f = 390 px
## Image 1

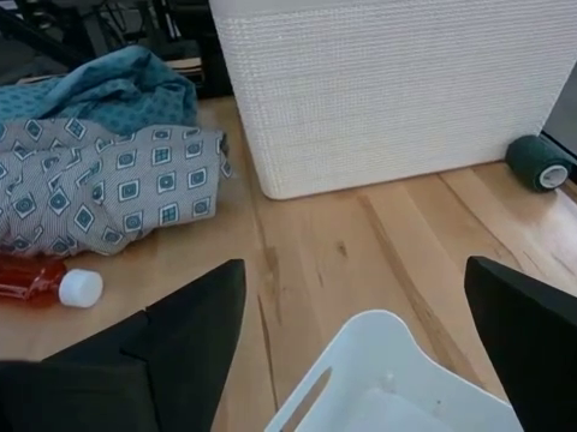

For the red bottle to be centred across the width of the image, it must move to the right.
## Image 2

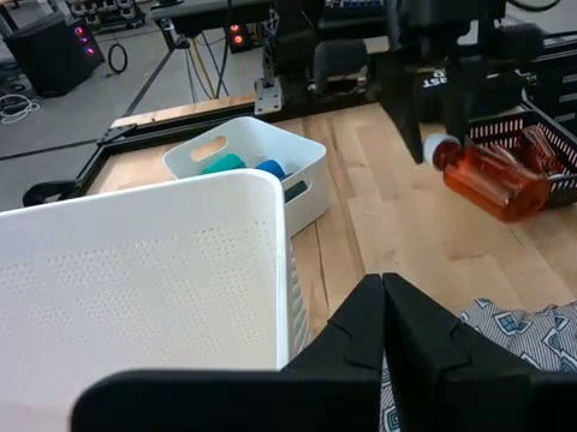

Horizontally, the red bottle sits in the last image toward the right.
